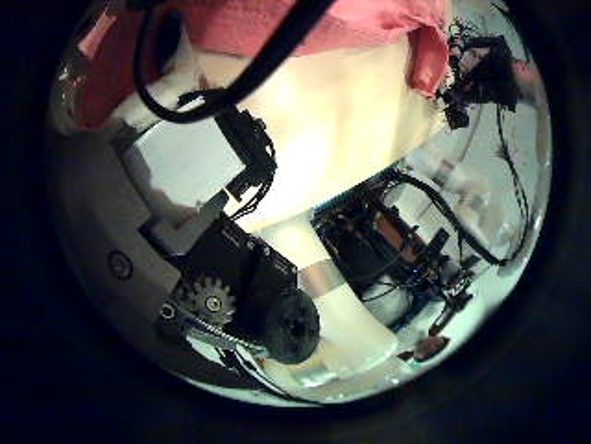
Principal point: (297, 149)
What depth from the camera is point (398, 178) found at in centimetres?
35.4

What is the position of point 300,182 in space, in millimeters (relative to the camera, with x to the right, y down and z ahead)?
(3, 39, 165)

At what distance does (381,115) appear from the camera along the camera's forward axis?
17.0 centimetres

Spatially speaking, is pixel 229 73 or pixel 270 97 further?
pixel 270 97

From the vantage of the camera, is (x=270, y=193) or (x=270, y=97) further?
(x=270, y=193)

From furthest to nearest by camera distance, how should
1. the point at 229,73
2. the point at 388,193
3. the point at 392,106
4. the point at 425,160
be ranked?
the point at 388,193, the point at 425,160, the point at 392,106, the point at 229,73

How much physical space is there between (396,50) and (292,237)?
288 millimetres

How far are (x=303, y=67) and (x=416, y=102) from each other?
241 mm

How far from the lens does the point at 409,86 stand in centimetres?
16.8

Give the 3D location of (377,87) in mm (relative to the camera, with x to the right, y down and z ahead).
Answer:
(95, -73, 143)

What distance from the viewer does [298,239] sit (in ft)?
0.597

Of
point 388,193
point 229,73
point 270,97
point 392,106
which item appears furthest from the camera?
point 388,193

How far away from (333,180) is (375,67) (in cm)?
15.4

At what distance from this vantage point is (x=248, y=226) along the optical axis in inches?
6.60

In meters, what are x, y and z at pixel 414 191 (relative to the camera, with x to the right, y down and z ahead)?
(1.172, 0.417, 1.103)

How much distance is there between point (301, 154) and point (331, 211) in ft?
0.921

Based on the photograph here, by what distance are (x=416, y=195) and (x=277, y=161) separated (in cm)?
160.5

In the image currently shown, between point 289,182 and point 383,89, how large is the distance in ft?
0.529

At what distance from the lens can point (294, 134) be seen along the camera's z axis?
0.128 metres

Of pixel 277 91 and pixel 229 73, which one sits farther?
pixel 277 91

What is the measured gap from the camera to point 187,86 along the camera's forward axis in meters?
0.071

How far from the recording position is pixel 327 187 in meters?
0.197

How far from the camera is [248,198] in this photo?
0.469 ft
